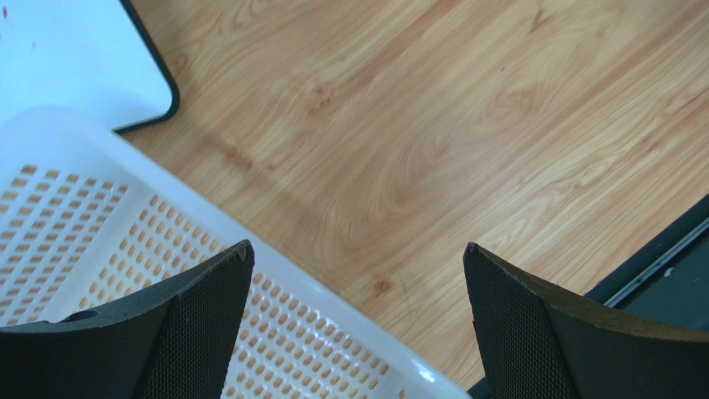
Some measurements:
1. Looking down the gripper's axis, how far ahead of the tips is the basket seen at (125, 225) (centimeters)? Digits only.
10.3
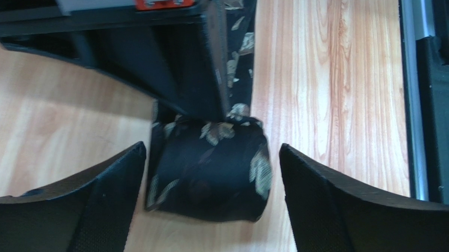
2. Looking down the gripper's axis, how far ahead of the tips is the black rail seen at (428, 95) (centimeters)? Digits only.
6.9
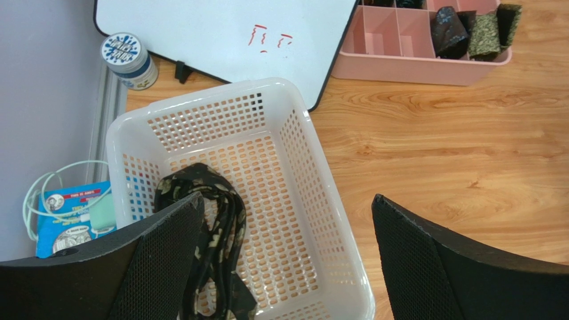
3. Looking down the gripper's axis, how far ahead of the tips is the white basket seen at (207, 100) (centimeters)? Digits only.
23.7
